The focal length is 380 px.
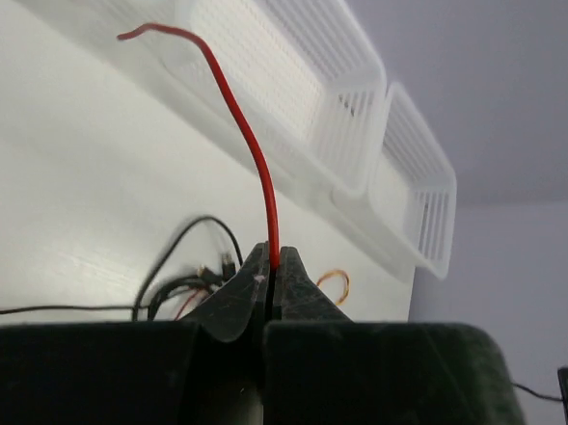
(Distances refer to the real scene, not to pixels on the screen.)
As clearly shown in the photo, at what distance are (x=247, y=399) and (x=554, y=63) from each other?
2.241 ft

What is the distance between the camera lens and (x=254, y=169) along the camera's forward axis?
1.755 feet

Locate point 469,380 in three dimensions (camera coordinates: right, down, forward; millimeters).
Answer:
(15, 14, 30)

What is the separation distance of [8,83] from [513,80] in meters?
0.67

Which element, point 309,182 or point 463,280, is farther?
point 463,280

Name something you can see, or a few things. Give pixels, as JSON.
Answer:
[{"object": "red wire", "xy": [256, 157]}]

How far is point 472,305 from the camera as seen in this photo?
0.84m

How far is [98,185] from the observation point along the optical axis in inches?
14.82

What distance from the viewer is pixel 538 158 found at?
73.0 cm

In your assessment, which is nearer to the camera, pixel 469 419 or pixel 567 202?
pixel 469 419

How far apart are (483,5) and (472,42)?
63 mm

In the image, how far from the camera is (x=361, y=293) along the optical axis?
2.372 ft

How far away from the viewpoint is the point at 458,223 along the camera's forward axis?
0.95 meters

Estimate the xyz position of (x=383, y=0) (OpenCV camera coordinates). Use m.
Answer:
(0.144, -0.307, 0.536)

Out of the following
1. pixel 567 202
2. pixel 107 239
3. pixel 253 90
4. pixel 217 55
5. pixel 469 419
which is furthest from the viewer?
pixel 567 202

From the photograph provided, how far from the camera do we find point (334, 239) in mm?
669

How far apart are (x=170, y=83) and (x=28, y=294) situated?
0.866 ft

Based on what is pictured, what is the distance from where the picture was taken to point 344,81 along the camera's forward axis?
2.122 ft
